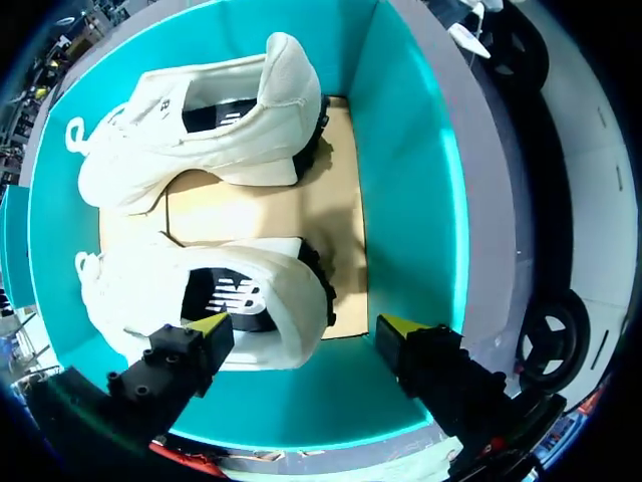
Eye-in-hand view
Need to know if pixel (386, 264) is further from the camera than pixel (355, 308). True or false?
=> false
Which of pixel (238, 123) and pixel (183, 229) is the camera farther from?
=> pixel (183, 229)
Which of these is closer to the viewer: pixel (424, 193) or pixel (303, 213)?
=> pixel (424, 193)
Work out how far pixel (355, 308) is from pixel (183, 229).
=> around 20.2 centimeters
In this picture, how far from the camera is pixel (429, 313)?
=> around 10.0 centimeters
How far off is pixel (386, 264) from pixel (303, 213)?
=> around 9.4 centimeters
